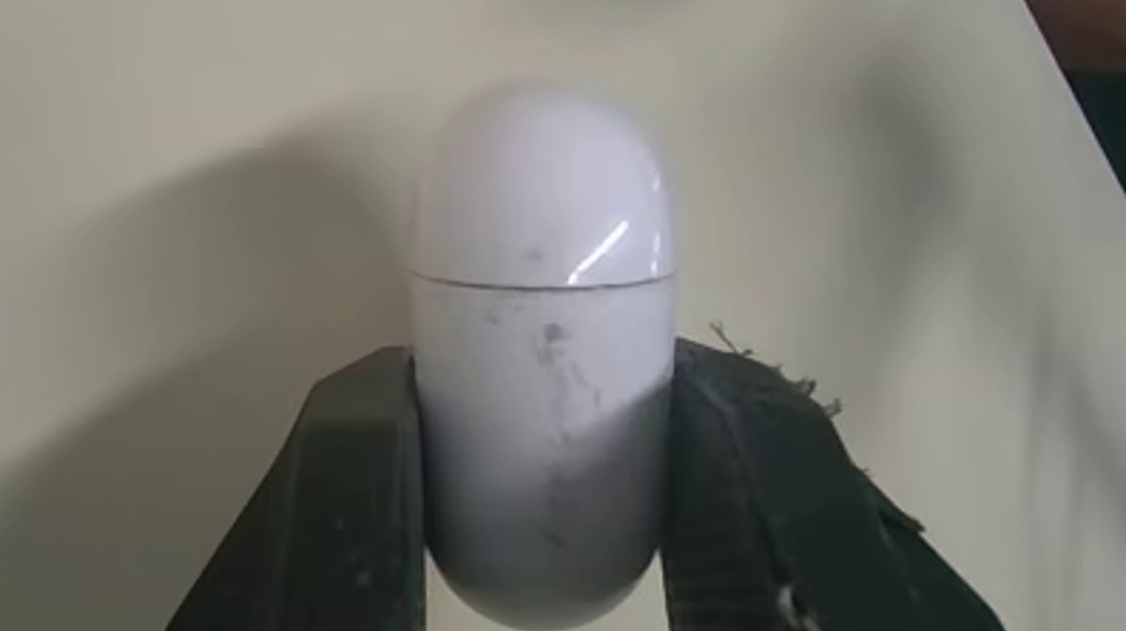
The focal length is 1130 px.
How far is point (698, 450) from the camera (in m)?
0.079
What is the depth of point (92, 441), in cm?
9.8
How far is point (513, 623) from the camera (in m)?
0.085
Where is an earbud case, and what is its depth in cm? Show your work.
Pixel: (538, 348)
Endpoints: (543, 89), (543, 629)
Apparent size = 629 - 89 = 540 px
Actual size ≈ 4.1 cm
Distance from the camera = focal length · actual size / apparent size = 1130 · 4.1 / 540 = 8.6 cm
